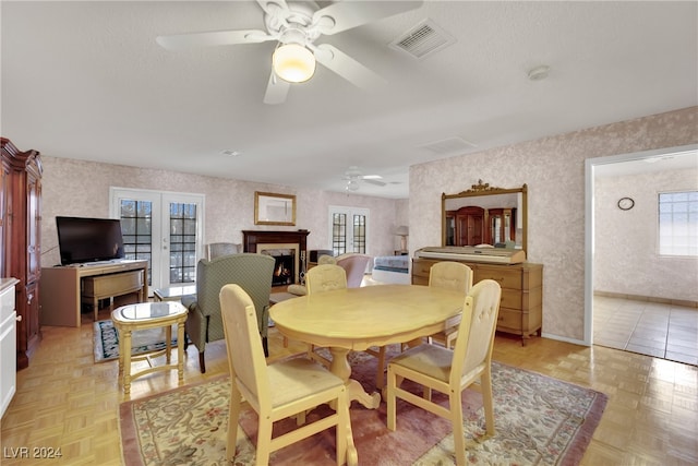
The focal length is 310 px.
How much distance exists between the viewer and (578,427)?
6.12 feet

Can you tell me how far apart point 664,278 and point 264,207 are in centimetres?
735

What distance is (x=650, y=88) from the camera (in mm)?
2322

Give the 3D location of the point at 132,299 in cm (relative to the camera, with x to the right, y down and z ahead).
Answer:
(-350, 108, 496)

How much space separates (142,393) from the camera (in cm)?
226

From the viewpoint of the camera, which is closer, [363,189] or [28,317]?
[28,317]

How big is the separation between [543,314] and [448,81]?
9.35 feet

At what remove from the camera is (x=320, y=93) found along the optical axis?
243 centimetres

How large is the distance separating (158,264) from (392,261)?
16.0 ft

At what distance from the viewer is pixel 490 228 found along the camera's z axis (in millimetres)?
3975

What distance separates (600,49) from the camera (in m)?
1.82

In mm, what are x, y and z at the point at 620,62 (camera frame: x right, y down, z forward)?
(1733, -1088, 1963)

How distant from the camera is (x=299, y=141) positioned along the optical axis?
3.71 m

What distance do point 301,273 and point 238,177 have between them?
2485 mm

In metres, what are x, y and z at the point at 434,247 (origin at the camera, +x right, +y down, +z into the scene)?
(1.20, 0.20, 4.32)

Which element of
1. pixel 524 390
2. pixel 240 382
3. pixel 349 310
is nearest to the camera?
pixel 240 382

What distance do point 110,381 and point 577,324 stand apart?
4.43 m

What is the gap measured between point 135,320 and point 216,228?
3.99 meters

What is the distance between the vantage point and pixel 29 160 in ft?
9.14

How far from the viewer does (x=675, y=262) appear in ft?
16.1

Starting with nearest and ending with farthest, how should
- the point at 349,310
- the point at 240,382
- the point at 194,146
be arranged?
the point at 240,382 → the point at 349,310 → the point at 194,146

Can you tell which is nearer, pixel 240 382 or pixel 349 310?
pixel 240 382

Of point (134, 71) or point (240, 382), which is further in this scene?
point (134, 71)
